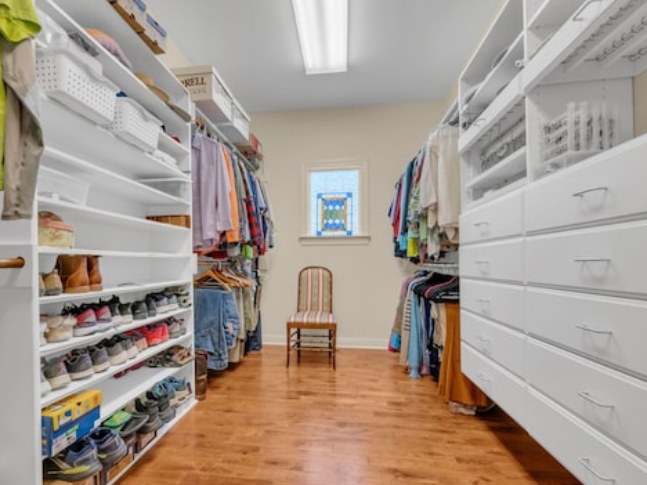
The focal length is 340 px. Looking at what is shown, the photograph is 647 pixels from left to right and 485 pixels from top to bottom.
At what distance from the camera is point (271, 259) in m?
3.82

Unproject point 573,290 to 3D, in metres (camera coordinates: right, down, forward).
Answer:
(0.73, 0.15, 1.08)

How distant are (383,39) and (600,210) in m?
2.27

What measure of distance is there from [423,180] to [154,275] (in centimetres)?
194

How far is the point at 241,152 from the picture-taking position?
3228 mm

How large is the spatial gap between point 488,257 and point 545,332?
1.67ft

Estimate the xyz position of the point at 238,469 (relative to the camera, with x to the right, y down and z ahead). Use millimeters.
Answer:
(-370, 972, 1367)

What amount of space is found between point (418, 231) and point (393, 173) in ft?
4.05

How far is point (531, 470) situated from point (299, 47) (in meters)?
2.99

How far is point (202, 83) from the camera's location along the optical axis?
2.25 m

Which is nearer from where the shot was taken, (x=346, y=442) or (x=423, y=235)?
(x=346, y=442)

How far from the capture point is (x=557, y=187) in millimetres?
1168

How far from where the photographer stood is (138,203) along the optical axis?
1.99 m

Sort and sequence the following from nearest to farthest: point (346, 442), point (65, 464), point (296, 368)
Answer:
1. point (65, 464)
2. point (346, 442)
3. point (296, 368)

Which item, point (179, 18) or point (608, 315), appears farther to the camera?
point (179, 18)

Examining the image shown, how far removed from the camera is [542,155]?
57.9 inches

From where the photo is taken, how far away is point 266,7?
90.0 inches

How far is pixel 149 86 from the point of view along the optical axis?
1698 millimetres

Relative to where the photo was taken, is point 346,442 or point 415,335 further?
point 415,335

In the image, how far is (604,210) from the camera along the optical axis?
97 centimetres

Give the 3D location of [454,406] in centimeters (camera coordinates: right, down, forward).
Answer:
(75, 97, 203)

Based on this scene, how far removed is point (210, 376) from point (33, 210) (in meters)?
1.96

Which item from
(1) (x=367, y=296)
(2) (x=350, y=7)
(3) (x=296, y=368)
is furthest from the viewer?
(1) (x=367, y=296)
